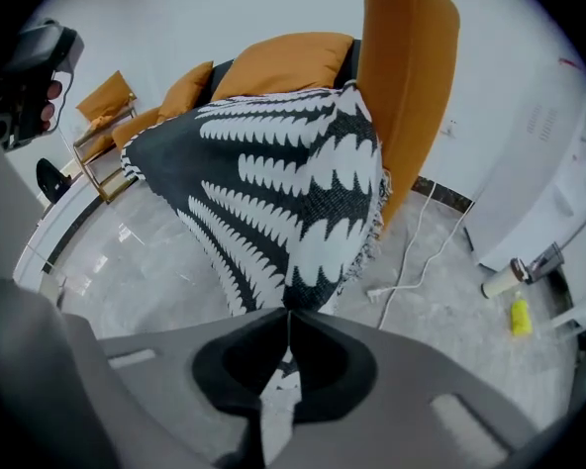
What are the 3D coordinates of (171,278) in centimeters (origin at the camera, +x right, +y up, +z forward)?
(-42.4, -15.6, 42.4)

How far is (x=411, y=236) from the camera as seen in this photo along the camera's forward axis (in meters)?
0.55

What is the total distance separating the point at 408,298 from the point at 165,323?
0.79m

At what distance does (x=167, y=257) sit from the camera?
0.47 meters

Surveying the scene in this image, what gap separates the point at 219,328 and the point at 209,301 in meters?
0.41

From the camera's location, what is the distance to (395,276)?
0.45 meters

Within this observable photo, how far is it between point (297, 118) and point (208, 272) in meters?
0.48

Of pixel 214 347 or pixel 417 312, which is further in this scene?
pixel 417 312

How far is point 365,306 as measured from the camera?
0.41 m

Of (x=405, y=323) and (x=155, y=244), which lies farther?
(x=155, y=244)

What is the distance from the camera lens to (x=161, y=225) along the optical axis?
1.869 ft

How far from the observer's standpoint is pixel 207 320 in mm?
360

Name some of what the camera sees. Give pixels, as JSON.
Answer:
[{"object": "sofa", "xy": [409, 81]}]

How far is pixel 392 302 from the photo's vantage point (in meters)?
0.40

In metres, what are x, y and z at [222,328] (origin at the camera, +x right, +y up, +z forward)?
(-0.038, -0.051, 0.068)

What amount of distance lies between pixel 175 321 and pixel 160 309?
79mm

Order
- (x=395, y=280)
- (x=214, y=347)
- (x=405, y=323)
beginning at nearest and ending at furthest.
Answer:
(x=214, y=347)
(x=405, y=323)
(x=395, y=280)

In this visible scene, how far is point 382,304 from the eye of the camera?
1.323ft
